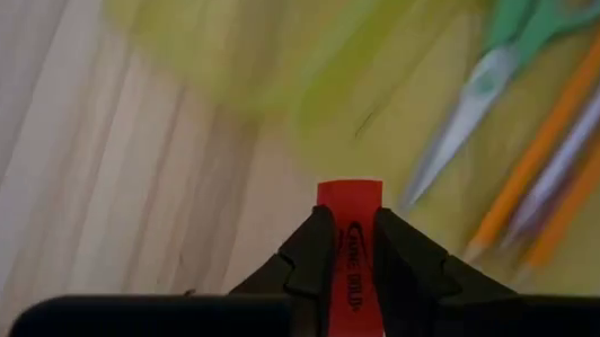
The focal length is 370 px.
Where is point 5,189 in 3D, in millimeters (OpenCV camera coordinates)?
(-168, 12, 218)

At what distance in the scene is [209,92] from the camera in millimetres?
209

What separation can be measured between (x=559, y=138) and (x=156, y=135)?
212 mm

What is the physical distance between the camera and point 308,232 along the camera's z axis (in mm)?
86

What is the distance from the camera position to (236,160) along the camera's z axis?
199 millimetres

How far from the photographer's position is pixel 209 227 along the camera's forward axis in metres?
0.194

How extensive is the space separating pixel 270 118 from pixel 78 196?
0.379ft

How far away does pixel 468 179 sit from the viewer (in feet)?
0.578

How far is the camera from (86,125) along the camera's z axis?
219 millimetres

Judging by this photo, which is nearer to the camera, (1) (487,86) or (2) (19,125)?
(1) (487,86)

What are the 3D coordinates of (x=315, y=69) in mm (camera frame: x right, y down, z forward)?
(9, -55, 203)

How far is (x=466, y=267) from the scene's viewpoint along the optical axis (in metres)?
0.068

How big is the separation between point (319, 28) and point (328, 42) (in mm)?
10

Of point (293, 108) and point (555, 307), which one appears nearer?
point (555, 307)

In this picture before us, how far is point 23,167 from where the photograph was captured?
21.9cm

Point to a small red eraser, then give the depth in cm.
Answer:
(351,255), 10.5 cm

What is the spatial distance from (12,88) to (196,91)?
120 mm

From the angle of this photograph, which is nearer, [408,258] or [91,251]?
[408,258]
